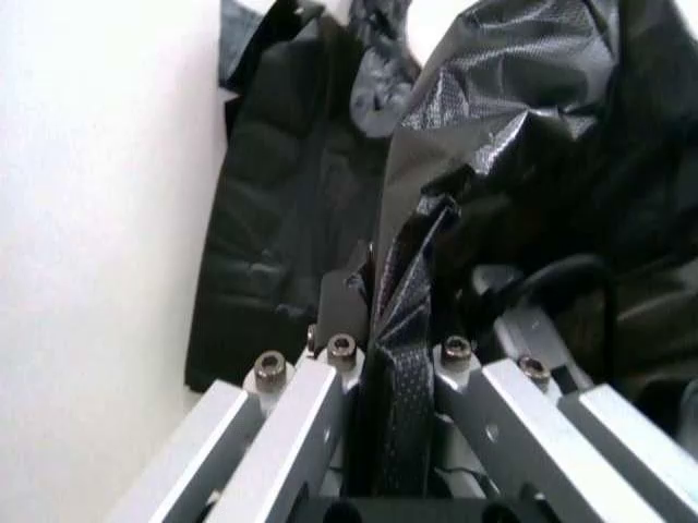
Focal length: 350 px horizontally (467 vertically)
1. Depth reading at the spot at (37, 68), in mm? Reply in plain English.
303 mm from the camera.
2. Depth reading at the spot at (558, 430), in mm? Reply in plain English.
66 mm from the camera.
3. Depth reading at the spot at (135, 308), in mm? Reply in plain English.
378 mm from the camera.
4. Depth reading at the spot at (331, 350), in mm? Reply in plain English.
96 mm from the camera.
5. Depth reading at the spot at (574, 475), in mm? Reply in plain English.
59 mm from the camera.
6. Depth reading at the spot at (544, 446), in mm? Reply in plain English.
64 mm from the camera.
7. the spot at (91, 185) further than 600 mm from cam
Return a boolean.
False
8. Estimate the true distance between the spot at (37, 68) and the spot at (574, 475). Report lengths in mm. Reply in plain English.
420 mm or so.
